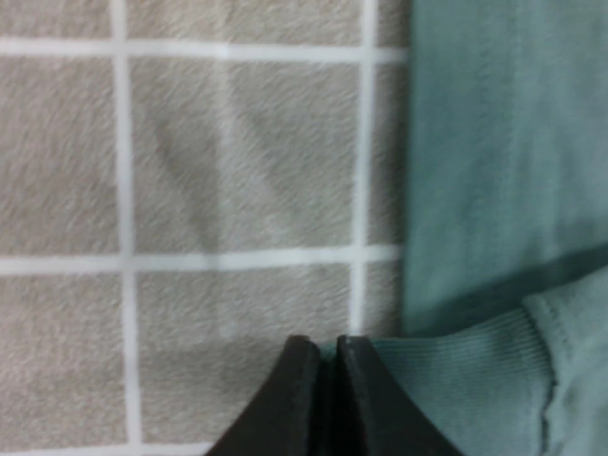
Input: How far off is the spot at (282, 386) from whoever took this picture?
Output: Around 9.3 centimetres
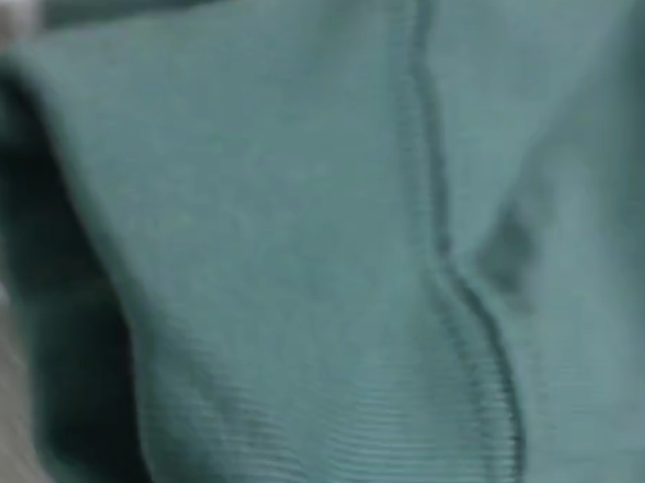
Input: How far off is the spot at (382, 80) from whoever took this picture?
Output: Around 16.3 centimetres
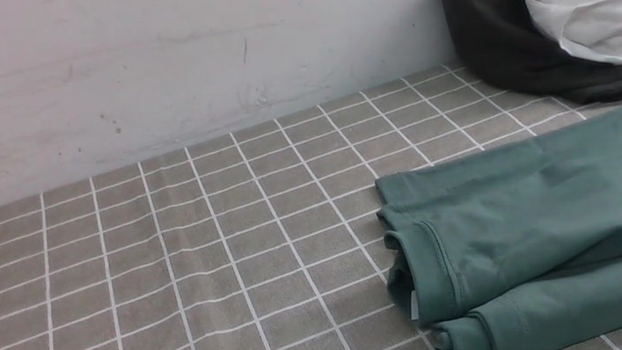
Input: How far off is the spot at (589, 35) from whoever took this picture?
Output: Around 72.0 centimetres
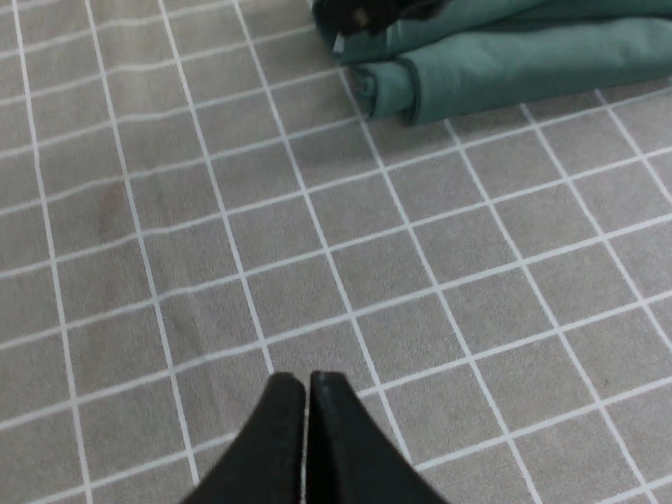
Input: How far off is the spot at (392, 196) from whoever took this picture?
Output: Around 36.4 centimetres
